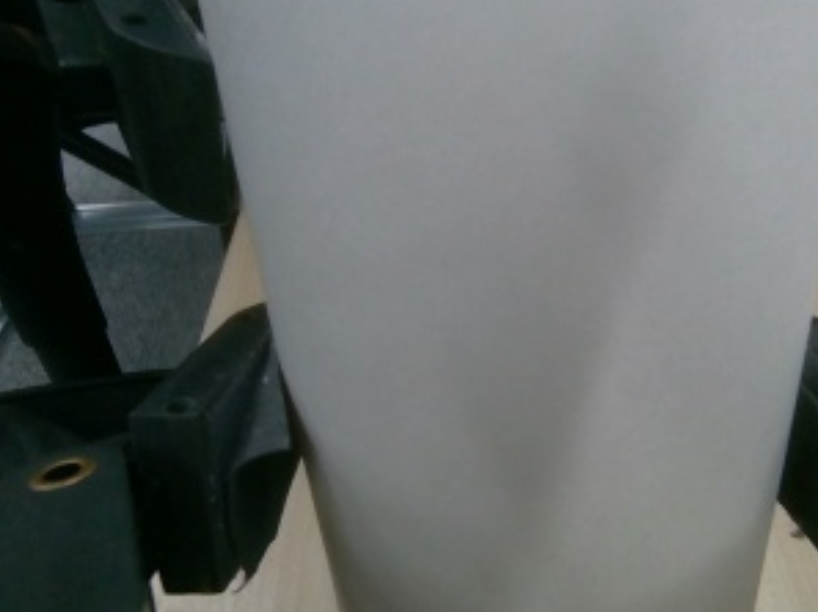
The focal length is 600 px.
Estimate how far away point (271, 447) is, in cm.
6.9
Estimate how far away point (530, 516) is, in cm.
6.4
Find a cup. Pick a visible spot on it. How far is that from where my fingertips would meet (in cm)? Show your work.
Where the fingertips would meet: at (508, 327), depth ~ 11.2 cm
Cup: at (541, 277), depth ~ 5.2 cm
Ahead = object depth - fingertip depth = 5.2 - 11.2 = -6.0 cm
Right of the fingertips ~ -0.2 cm
Down from the fingertips ~ -0.8 cm
Straight-line distance = sqrt(ahead**2 + right**2 + down**2) = sqrt((-6.0)**2 + (-0.2)**2 + (-0.8)**2) = 6.1 cm
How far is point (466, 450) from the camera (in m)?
0.061
